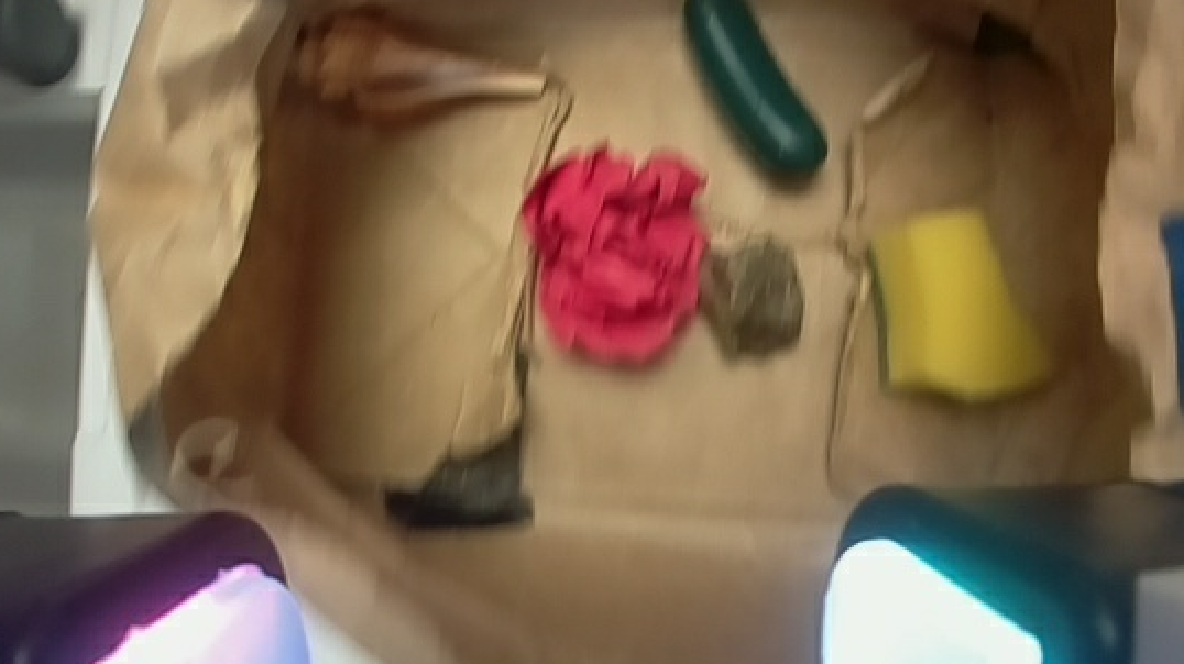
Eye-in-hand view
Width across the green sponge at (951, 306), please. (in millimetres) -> Approximately 37 mm
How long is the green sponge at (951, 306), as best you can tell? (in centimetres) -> Approximately 5.5 cm
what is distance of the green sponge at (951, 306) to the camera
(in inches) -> Approximately 8.1 in
